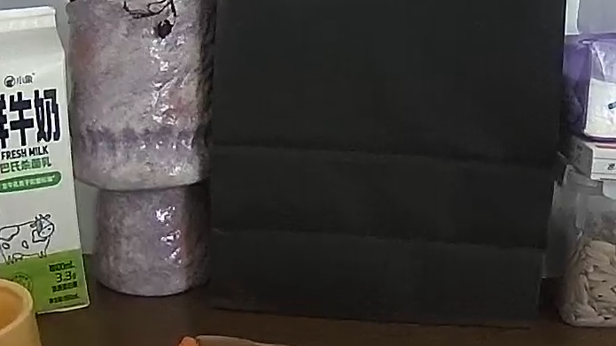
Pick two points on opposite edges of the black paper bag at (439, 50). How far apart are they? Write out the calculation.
Actual size ≈ 24.7 cm
Opposite edges: (215, 39), (561, 56)
Apparent size = √((561 − 215)² + (56 − 39)²) = 346 px
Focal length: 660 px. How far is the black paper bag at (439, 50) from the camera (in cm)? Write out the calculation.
Distance = focal length × actual size ÷ apparent size = 660 × 24.7 ÷ 346 = 47.1 cm
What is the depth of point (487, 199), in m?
0.47
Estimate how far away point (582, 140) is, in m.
0.44
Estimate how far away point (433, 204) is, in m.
0.48
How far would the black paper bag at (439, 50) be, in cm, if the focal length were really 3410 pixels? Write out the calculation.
Distance = focal length × actual size ÷ apparent size = 3410 × 24.7 ÷ 346 = 243.4 cm
